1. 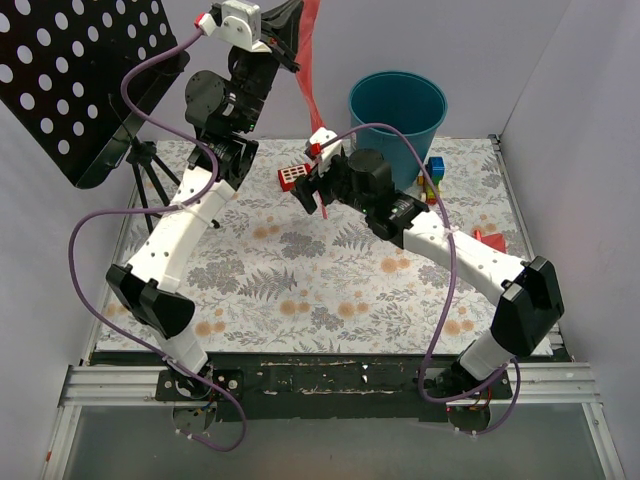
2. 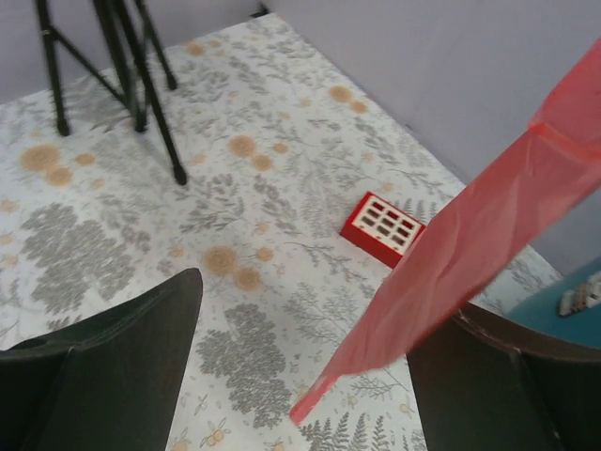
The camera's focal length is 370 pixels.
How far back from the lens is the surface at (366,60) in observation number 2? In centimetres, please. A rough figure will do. Its depth is about 60 centimetres.
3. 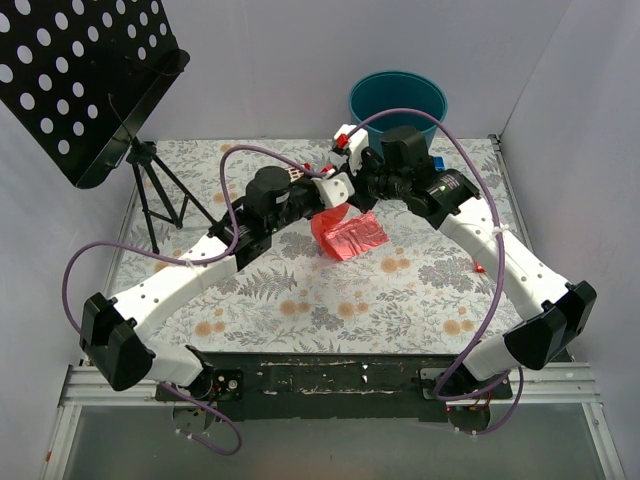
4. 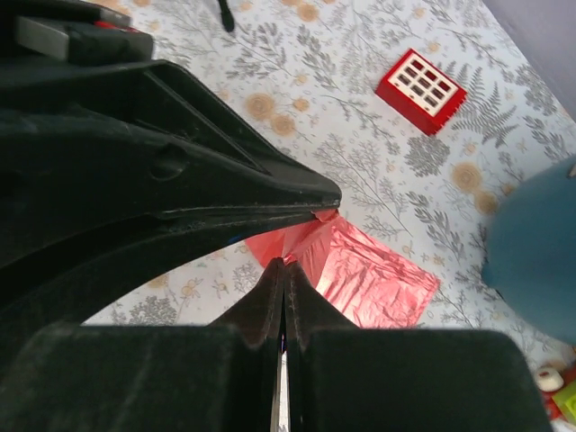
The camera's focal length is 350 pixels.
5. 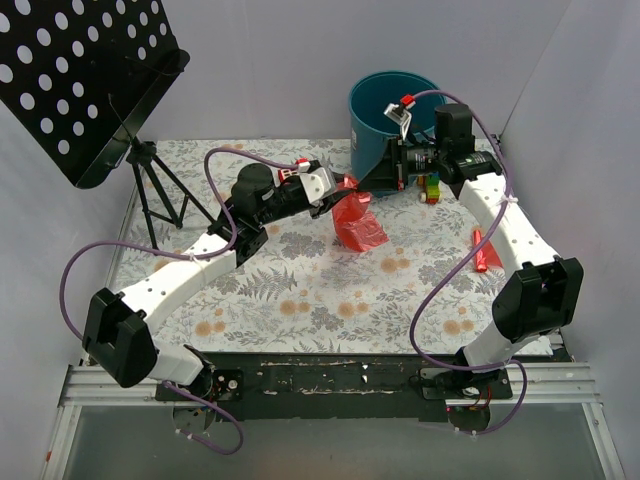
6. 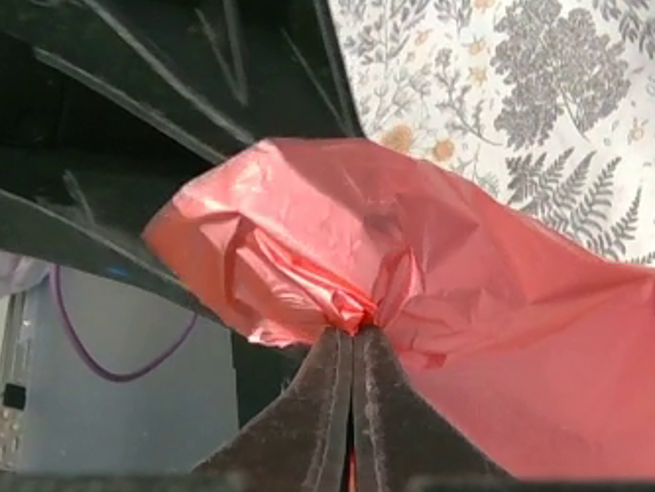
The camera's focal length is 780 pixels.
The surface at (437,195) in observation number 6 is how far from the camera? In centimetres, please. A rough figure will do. Around 16 centimetres.
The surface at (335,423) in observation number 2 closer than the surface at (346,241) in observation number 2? Yes
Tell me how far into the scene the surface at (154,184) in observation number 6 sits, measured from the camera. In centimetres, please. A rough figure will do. Looks like 18 centimetres.
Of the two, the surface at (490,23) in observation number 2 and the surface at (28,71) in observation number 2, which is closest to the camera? The surface at (490,23) in observation number 2, I think.
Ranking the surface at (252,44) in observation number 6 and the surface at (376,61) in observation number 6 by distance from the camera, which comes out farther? The more distant is the surface at (376,61) in observation number 6.
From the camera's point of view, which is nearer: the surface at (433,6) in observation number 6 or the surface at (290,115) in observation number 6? That would be the surface at (290,115) in observation number 6.
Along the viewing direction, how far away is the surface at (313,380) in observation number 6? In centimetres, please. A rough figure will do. Roughly 11 centimetres.
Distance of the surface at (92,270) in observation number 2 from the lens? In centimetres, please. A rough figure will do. It's about 42 centimetres away.
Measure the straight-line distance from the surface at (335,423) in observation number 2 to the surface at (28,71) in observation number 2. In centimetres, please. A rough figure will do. I get 63 centimetres.
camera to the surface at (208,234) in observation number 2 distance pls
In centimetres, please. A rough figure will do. Around 46 centimetres.
